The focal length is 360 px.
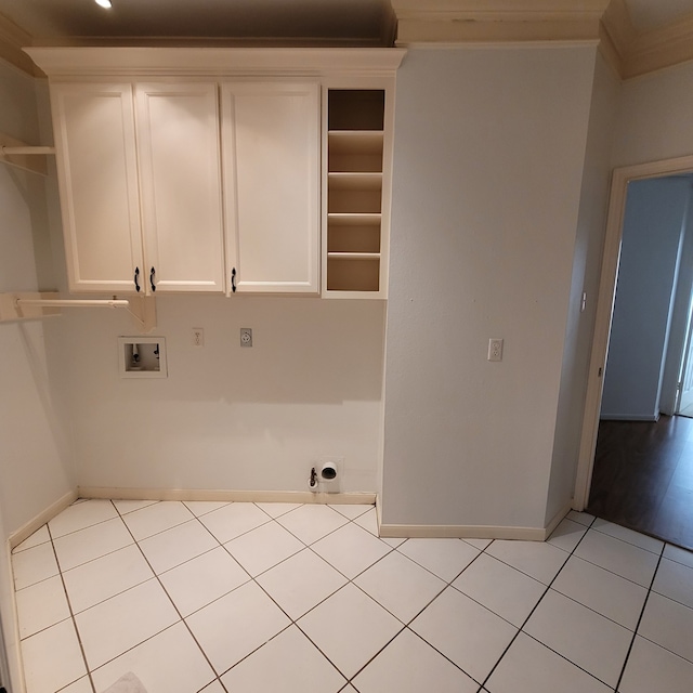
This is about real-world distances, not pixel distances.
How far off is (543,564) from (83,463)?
285cm

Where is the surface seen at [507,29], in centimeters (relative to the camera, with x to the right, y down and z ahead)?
(75, -149, 169)

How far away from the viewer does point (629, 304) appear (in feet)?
13.1

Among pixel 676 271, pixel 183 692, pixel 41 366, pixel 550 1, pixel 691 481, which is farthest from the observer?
pixel 676 271

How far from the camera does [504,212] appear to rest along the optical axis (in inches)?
71.4

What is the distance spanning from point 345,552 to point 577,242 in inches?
81.3

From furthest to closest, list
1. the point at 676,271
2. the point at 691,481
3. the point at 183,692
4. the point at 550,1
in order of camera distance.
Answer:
the point at 676,271 → the point at 691,481 → the point at 550,1 → the point at 183,692

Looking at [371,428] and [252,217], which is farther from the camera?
[371,428]

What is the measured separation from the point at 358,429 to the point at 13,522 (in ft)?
6.52

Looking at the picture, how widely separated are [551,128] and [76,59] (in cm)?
232

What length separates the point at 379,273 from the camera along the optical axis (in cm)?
202

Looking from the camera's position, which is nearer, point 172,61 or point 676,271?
point 172,61

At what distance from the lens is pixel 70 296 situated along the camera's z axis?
86.5 inches

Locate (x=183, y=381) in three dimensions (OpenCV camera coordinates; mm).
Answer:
(-1041, 225, 2295)

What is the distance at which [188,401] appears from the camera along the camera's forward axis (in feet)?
7.61

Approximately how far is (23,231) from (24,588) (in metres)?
1.83

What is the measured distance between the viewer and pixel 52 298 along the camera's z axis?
6.98 feet

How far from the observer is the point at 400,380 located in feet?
6.44

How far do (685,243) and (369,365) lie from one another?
416cm

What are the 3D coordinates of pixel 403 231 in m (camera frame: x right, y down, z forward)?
(0.29, -0.59, 1.83)

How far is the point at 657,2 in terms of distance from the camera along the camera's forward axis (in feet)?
5.54

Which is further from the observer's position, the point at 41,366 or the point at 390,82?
the point at 41,366

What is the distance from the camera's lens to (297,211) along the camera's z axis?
1847 mm
